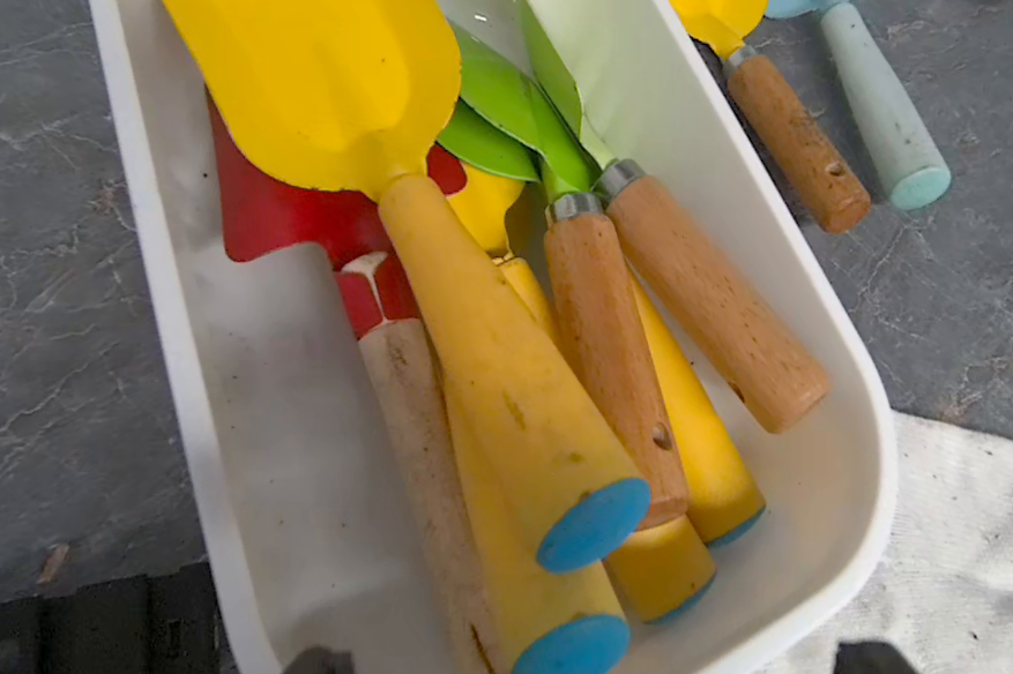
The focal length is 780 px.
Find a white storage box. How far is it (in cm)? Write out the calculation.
Location: (299, 500)
Endpoints: (168, 369), (796, 229)
Apparent size = √((796 − 168)² + (369 − 229)²) = 643 px
Actual size ≈ 16.2 cm
Depth = focal length × actual size / apparent size = 780 × 16.2 / 643 = 19.7 cm
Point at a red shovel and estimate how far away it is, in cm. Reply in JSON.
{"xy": [276, 216], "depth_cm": 21.4}
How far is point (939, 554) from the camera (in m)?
0.261
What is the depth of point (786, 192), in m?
0.327
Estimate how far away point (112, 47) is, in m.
0.180
